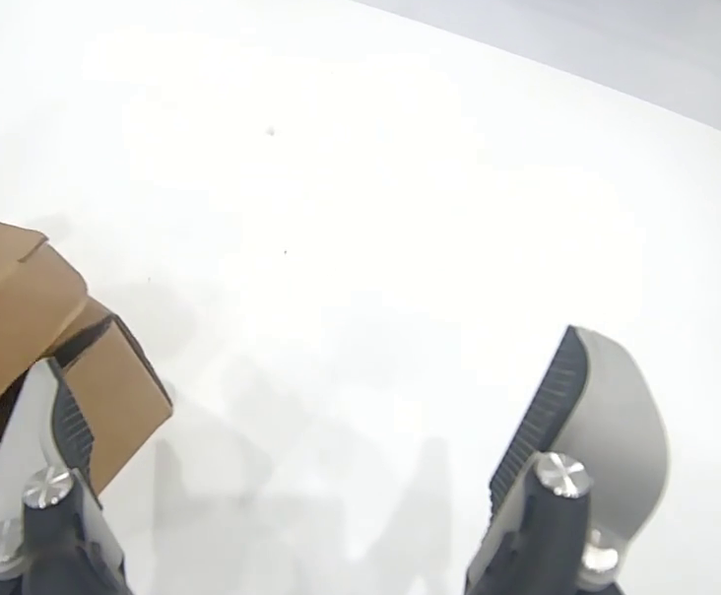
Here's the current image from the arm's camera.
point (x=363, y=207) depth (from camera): 0.289 meters
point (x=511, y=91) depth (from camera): 0.365 meters
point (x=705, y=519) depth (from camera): 0.208 meters
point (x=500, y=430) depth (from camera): 0.220 meters
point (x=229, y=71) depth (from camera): 0.356 meters
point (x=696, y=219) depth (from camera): 0.308 meters
